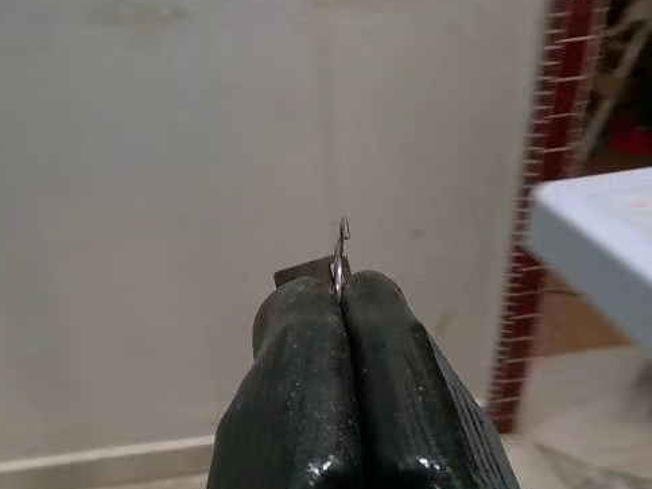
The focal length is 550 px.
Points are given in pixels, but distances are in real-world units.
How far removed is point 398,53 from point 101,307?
23.01 inches

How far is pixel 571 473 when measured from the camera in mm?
1020

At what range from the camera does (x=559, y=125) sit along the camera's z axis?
2.725 feet

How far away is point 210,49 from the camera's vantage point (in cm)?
74.8

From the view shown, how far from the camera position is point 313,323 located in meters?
0.073

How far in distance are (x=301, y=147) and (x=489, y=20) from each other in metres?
0.315

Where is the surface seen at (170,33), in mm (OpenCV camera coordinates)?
(-211, -286, 740)

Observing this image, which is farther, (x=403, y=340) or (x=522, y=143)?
(x=522, y=143)

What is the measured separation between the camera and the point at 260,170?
2.635 ft

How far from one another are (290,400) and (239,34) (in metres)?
0.761

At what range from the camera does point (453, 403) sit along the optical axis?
0.210ft

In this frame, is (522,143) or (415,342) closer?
(415,342)

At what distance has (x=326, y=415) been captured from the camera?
0.059 meters

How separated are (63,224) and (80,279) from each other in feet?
0.294

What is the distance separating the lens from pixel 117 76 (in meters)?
0.746

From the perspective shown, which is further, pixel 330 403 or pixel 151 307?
pixel 151 307

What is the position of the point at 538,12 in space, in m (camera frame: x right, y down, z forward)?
(0.294, -0.322, 0.800)

